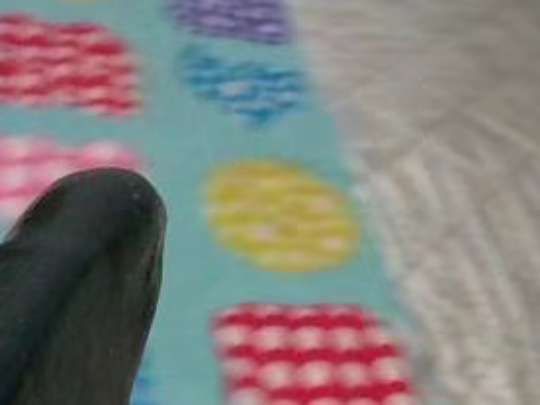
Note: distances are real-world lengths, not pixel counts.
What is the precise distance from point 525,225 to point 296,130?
232mm

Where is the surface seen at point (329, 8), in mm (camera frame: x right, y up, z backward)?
(73, 233, -947)

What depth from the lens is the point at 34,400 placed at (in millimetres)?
67

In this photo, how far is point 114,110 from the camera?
693mm

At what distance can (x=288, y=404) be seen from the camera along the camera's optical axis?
0.517 metres

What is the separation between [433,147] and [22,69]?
0.385 m

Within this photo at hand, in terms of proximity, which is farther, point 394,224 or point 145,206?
point 394,224

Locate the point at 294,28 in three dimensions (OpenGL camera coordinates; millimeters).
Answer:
(29, 194, -885)

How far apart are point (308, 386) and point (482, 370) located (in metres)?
0.142

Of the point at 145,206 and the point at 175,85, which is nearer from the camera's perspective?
the point at 145,206

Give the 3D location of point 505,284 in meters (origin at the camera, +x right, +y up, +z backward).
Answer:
(0.201, -0.070, -0.658)

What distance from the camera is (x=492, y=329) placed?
2.018ft

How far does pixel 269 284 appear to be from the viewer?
59.0cm

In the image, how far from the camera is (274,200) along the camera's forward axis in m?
0.662

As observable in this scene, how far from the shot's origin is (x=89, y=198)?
0.298ft

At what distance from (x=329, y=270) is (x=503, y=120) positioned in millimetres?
353

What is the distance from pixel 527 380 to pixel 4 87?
1.564ft

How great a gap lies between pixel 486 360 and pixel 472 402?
43 millimetres

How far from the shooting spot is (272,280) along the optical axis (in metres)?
0.595

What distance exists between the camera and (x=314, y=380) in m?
0.535

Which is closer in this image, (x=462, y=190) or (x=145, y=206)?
(x=145, y=206)
